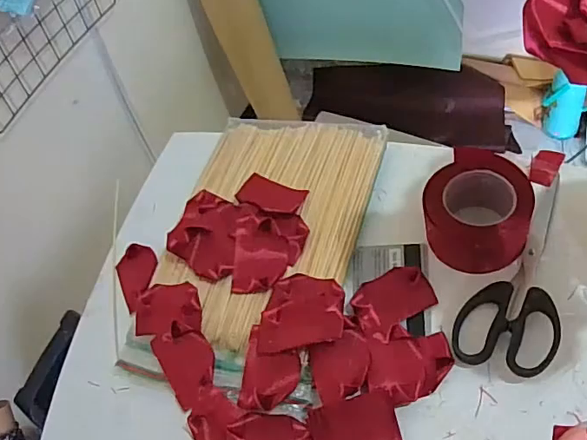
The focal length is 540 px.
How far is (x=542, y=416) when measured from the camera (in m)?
0.291

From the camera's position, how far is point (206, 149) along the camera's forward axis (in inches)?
20.21

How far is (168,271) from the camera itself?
0.410 m

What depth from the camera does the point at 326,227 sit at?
0.403 meters

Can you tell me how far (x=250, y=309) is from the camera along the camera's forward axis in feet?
1.228

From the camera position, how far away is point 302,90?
1.667 meters

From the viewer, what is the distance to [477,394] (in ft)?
1.030

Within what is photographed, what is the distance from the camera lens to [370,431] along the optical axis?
30.9 cm

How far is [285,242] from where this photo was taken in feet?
1.287
